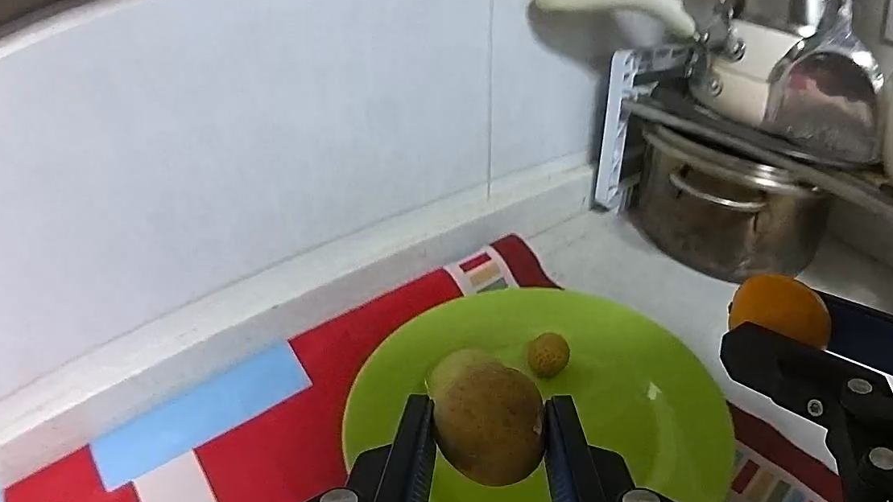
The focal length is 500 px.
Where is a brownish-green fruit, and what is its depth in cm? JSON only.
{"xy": [489, 425], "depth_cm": 10.4}
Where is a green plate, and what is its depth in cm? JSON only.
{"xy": [655, 406], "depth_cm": 28.3}
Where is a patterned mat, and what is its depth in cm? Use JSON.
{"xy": [236, 406], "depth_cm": 27.2}
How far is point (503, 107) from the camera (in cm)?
37.7
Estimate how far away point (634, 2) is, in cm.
31.8
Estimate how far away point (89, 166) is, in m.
0.19
